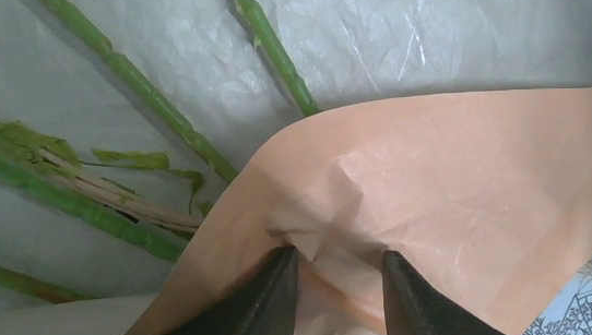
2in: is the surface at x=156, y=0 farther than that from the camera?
yes
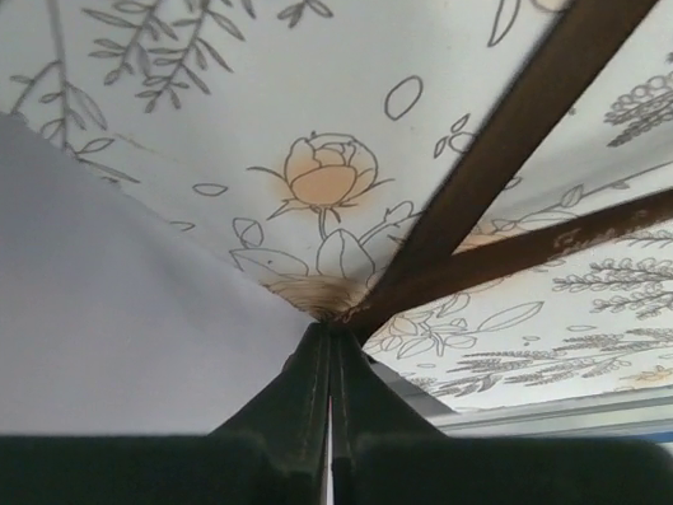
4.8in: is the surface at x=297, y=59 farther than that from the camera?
no
